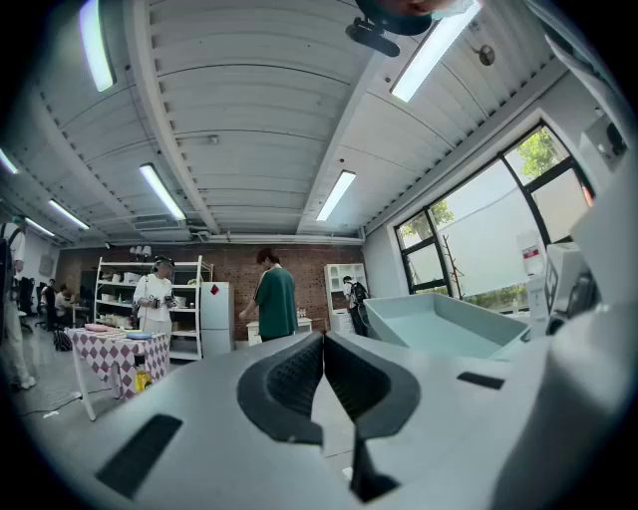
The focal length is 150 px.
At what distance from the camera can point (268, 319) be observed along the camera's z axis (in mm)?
1407

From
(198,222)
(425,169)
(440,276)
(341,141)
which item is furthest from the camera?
(198,222)

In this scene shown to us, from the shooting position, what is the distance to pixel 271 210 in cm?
295.6

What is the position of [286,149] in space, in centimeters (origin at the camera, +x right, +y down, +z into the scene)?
(-46.5, -140.6, 170.0)

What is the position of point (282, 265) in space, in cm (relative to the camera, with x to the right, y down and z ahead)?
(-97.1, 21.6, 362.4)

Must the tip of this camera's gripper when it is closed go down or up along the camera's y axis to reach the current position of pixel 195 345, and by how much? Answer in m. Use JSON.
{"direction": "down", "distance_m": 1.816}

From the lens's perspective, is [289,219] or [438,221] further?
[289,219]

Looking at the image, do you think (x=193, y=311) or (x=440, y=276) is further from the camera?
(x=440, y=276)

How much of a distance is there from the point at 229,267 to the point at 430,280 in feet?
14.71

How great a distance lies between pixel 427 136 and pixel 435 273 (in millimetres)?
2450

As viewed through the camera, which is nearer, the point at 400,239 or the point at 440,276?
the point at 440,276

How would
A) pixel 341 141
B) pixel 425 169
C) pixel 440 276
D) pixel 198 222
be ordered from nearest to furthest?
pixel 341 141 → pixel 425 169 → pixel 440 276 → pixel 198 222

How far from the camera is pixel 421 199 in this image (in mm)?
2479

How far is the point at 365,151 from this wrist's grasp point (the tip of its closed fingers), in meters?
2.36

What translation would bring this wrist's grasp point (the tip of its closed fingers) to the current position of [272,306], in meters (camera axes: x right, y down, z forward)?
(-0.503, 0.445, 1.316)

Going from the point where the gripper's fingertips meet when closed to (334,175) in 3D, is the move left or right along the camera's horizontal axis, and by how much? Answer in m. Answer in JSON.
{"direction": "right", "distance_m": 0.190}

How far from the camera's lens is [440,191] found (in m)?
2.21

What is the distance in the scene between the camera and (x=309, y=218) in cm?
337.6

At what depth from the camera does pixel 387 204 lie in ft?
10.14

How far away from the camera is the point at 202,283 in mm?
2408

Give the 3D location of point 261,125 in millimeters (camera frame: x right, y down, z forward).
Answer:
(-688, -1507, 1317)

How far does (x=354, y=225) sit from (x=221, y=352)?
4134 mm

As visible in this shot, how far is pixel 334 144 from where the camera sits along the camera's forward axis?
1.56 meters

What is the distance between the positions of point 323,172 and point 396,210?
6.124ft

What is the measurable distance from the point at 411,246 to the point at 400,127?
244.6 cm

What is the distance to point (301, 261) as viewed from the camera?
378.0 cm

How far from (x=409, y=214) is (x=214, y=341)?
184.79 inches
